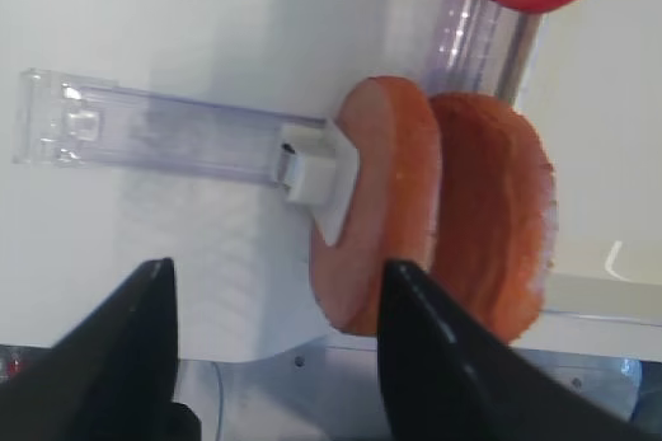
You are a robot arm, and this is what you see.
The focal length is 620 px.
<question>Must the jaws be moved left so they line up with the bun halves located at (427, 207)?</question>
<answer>No.</answer>
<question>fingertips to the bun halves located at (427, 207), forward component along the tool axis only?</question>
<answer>Roughly 6.6 cm.</answer>
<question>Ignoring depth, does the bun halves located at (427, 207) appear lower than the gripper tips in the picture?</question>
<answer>No.</answer>
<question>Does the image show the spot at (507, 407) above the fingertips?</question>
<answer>No.</answer>
